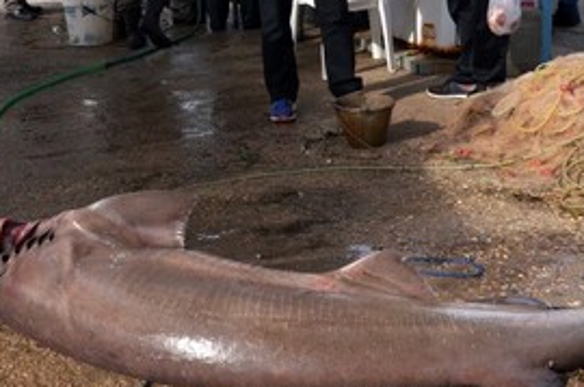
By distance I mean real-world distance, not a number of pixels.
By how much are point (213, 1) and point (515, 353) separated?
680 cm

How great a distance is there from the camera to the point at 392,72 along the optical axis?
7823 millimetres

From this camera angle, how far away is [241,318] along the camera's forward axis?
3.46 metres

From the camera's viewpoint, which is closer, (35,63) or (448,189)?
(448,189)

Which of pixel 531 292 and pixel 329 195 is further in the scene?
pixel 329 195

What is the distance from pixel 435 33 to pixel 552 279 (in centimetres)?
393

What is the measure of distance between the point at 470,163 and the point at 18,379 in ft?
9.35

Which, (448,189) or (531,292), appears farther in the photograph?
(448,189)

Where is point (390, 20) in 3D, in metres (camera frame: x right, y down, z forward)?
(0.73, -1.28, 8.36)

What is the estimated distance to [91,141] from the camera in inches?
254

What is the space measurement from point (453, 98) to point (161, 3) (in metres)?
3.13

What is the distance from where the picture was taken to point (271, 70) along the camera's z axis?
260 inches

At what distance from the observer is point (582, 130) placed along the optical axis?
5.62 meters

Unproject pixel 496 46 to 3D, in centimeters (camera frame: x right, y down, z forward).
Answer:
(121, -88, 677)

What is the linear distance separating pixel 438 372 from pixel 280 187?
2.26 metres

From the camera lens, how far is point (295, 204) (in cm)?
524

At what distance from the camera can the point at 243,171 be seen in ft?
18.9

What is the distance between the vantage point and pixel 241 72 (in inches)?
321

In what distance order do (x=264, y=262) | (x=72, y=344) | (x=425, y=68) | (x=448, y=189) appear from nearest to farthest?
(x=72, y=344) → (x=264, y=262) → (x=448, y=189) → (x=425, y=68)

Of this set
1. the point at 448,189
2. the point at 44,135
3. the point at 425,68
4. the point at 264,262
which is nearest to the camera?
the point at 264,262

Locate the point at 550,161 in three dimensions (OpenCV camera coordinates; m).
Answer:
(1.25, -0.16, 5.55)

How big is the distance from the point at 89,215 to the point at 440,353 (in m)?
1.36

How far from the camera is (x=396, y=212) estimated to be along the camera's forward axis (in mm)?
5069
